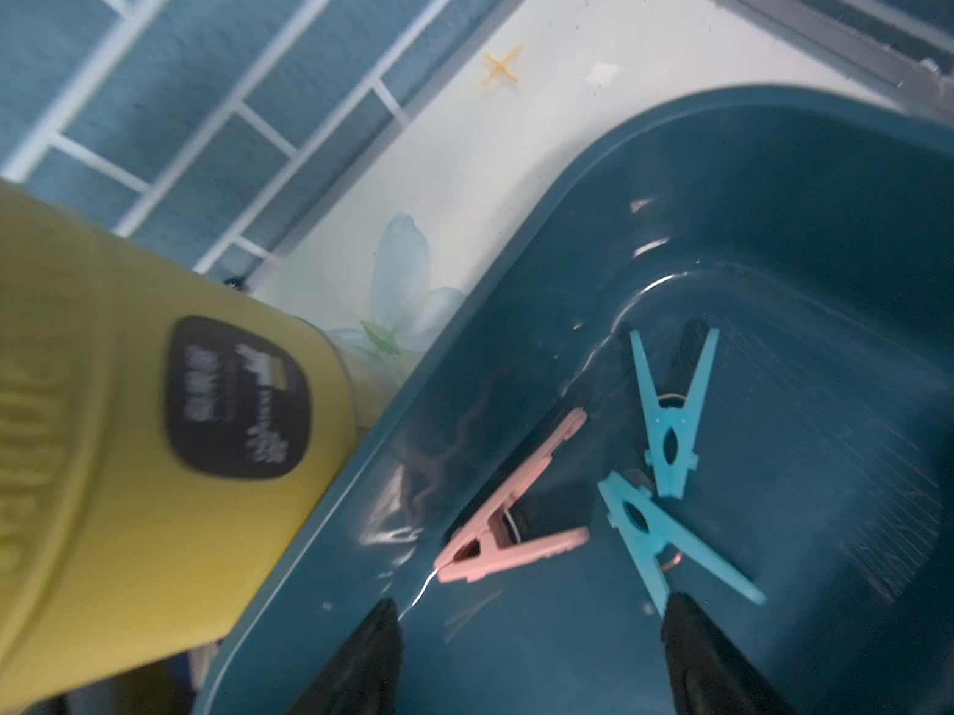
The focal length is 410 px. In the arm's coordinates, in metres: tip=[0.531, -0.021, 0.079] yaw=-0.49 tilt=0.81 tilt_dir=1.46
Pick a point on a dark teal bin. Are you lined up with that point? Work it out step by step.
Dark teal bin: at (502, 271)
Spot straight below the gripper: (584, 575)
Error right in the image ≈ -0.006 m
Error up in the image ≈ 0.081 m
Image right, in the arm's axes = (cos(yaw), sin(yaw)) = (cos(-0.49), sin(-0.49)) = (0.882, -0.471)
Image up, in the arm's axes = (-sin(yaw), cos(yaw)) = (0.471, 0.882)
Move = error right × image right + error up × image up = -0.006 × (0.882, -0.471) + 0.081 × (0.471, 0.882) = (0.033, 0.074) m
Target = tip + move = (0.531, -0.021) + (0.033, 0.074) = (0.564, 0.053) m
Length of the move = √(0.033² + 0.074²) = 0.081 m
Lined up (within 0.02 m)? 0.081 ≥ 0.02, so no
